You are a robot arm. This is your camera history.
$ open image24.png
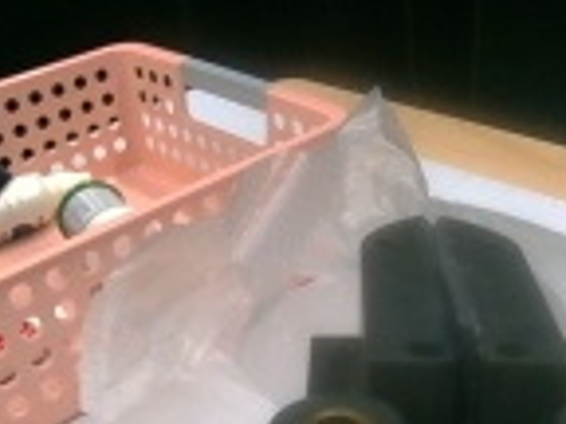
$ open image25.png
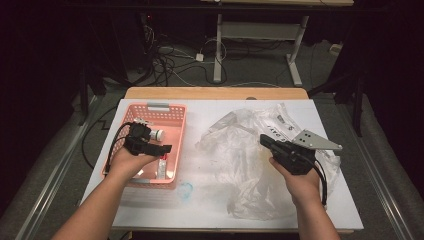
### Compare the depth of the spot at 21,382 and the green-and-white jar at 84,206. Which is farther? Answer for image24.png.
the green-and-white jar at 84,206

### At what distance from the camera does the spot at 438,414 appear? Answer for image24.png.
3.1 inches

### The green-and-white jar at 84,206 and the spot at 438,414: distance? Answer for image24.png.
15.8 inches

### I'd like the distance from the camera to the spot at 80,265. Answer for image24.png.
13.4 inches

